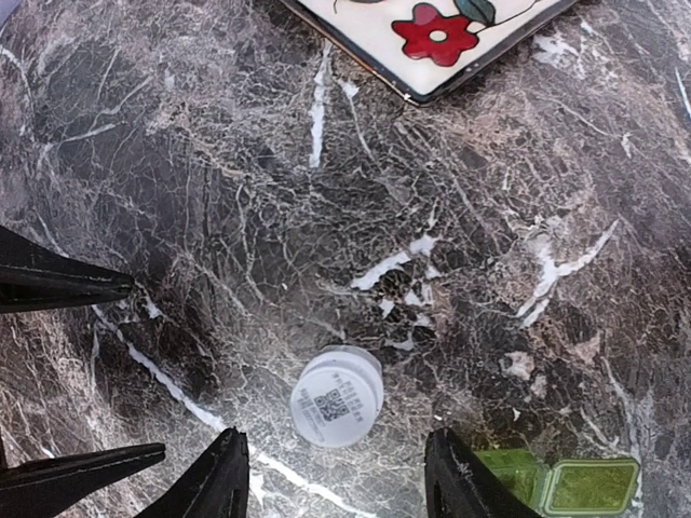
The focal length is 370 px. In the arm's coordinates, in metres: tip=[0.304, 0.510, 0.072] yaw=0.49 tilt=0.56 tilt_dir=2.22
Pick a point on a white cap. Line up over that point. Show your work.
White cap: at (337, 399)
Where the gripper would land: (338, 441)
Gap right in the image ≈ 0.000 m
Gap up in the image ≈ 0.013 m
Image right, in the arm's axes = (cos(yaw), sin(yaw)) = (cos(0.49), sin(0.49)) = (0.882, 0.471)
Image up, in the arm's axes = (-sin(yaw), cos(yaw)) = (-0.471, 0.882)
Move = gap right · image right + gap up · image up = 0.000 · (0.882, 0.471) + 0.013 · (-0.471, 0.882) = (-0.006, 0.011) m
New position = tip + move = (0.304, 0.510) + (-0.006, 0.011) = (0.298, 0.521) m
Length of the move = √((-0.006)² + 0.011²) = 0.013 m
Lined up before the move (within 0.02 m)? 0.013 < 0.02, so yes
